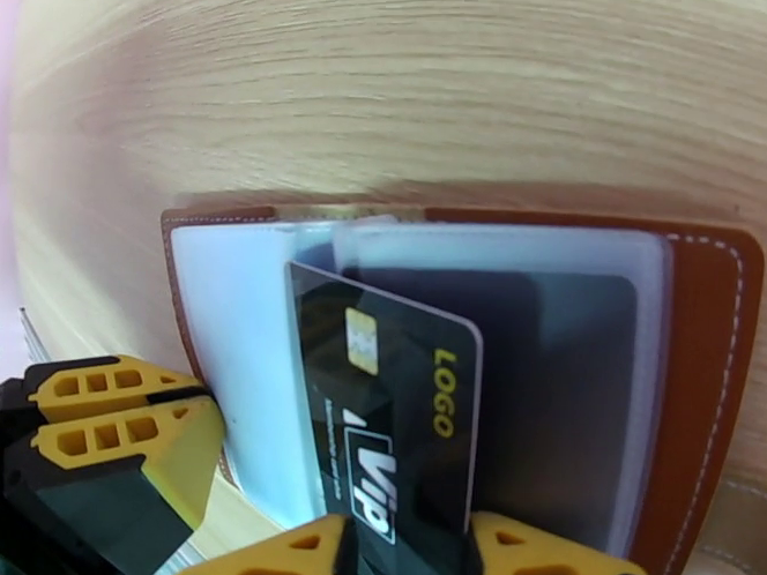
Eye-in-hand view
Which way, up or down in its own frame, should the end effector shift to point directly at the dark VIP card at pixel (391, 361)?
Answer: Up.
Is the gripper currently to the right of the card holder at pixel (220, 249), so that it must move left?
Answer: Yes.
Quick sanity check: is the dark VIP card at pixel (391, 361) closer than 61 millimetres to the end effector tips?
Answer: Yes.
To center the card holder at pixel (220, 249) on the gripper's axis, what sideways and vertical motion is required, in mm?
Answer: Left: 52 millimetres and up: 37 millimetres.
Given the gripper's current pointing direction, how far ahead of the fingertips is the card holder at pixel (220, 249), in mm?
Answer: 61 millimetres.
